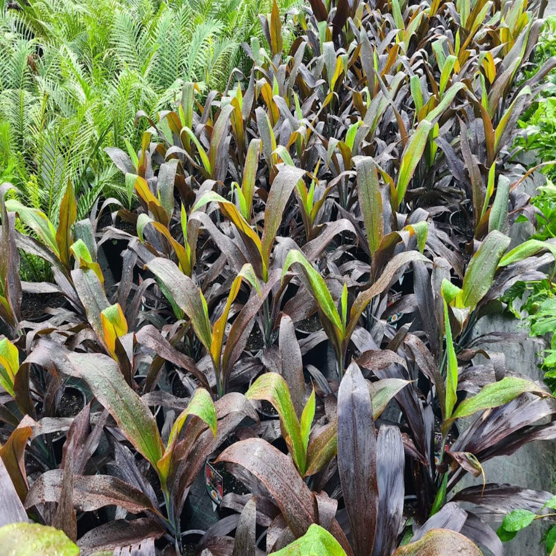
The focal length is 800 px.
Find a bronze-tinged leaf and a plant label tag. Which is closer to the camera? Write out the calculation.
Bronze-tinged leaf: at (89, 492), depth ≈ 163.9 cm
Plant label tag: at (213, 482), depth ≈ 188.0 cm
Depths: 163.9 < 188.0
Closer to the camera: bronze-tinged leaf
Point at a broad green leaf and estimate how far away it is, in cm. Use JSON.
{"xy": [277, 207], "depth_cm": 212.1}
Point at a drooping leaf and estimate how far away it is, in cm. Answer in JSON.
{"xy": [109, 394], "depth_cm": 163.0}
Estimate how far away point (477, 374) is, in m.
2.094
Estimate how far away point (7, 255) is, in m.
2.129
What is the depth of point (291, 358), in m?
1.823
